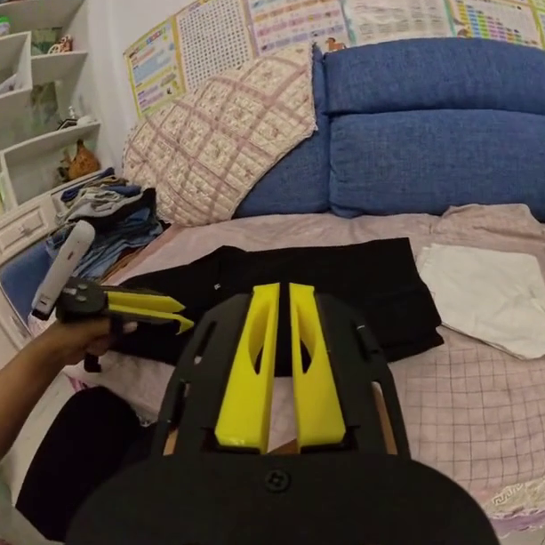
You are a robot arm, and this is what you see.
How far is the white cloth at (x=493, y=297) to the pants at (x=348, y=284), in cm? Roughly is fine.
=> approximately 35 centimeters
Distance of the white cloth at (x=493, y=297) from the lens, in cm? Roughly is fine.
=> approximately 41 centimeters
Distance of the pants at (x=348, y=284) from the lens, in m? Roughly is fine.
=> approximately 0.56 meters
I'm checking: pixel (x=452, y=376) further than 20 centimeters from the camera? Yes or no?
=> yes
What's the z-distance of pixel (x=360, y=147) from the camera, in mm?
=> approximately 922 millimeters
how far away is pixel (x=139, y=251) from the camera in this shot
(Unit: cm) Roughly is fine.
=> approximately 137 centimeters
